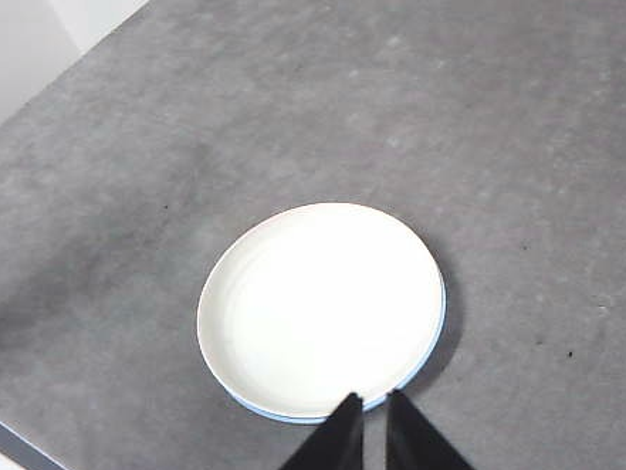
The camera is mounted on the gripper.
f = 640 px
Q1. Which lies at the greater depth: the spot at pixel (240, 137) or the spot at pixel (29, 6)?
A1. spot at pixel (29, 6)

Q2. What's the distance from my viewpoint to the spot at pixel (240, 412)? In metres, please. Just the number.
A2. 0.509

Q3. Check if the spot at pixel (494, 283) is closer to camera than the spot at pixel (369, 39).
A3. yes

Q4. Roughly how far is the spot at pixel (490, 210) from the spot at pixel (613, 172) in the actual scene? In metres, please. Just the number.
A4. 0.117

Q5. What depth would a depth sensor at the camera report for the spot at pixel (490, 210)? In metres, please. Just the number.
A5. 0.574

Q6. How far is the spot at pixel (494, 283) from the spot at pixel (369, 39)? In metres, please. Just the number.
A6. 0.402

